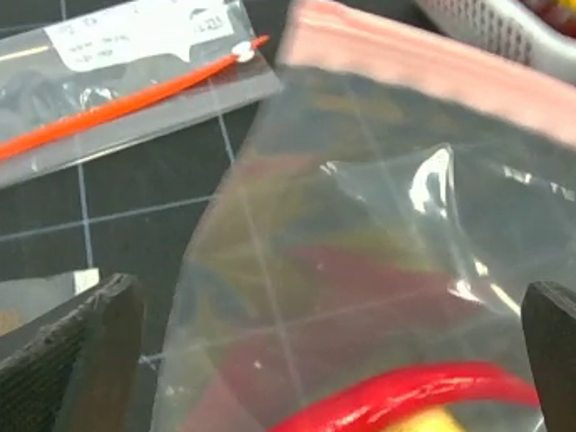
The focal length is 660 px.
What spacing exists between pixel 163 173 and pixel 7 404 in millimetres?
379

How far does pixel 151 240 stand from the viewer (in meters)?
0.431

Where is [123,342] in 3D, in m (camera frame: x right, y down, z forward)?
(-0.034, 0.026, 0.139)

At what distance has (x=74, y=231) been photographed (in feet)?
1.426

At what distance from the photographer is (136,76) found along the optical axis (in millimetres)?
512

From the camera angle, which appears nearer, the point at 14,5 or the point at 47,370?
the point at 47,370

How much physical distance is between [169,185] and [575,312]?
1.210ft

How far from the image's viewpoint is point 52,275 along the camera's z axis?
0.415 m

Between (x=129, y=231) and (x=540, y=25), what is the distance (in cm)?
29.6

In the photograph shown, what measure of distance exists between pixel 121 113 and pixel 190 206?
0.332ft

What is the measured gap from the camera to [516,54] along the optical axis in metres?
0.458

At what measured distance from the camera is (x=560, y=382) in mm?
122

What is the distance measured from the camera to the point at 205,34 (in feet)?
1.760

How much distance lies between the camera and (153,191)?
0.455 metres

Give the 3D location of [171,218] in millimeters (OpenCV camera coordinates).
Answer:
(-76, 2, 442)

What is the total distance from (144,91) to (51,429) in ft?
1.399

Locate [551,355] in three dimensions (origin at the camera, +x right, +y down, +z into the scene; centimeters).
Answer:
(5.2, 2.8, 12.6)

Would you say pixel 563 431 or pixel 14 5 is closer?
pixel 563 431

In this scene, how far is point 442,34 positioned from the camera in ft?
1.851

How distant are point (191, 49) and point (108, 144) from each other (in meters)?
0.109
